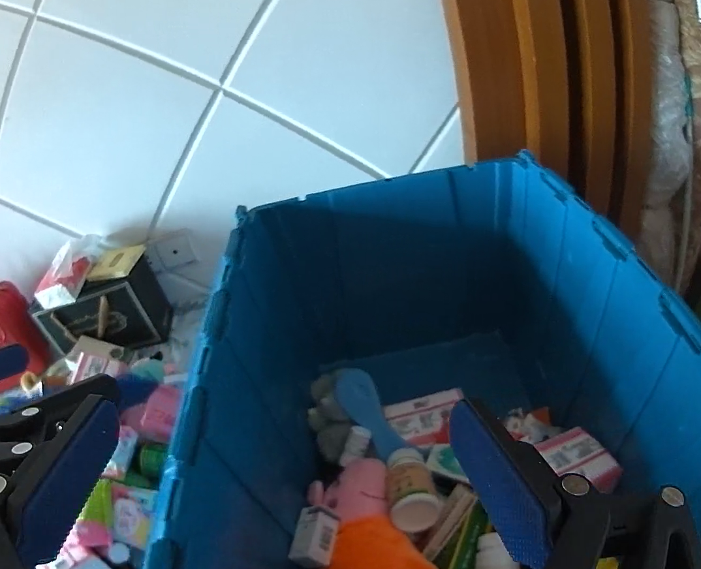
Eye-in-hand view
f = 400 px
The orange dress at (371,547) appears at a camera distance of 326 mm.
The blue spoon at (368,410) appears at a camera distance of 504 mm.
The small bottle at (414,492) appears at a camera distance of 360 mm.
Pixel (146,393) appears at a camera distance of 535 mm.
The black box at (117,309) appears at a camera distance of 713 mm.
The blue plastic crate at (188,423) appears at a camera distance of 249 mm.
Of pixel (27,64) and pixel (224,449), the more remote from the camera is pixel (27,64).
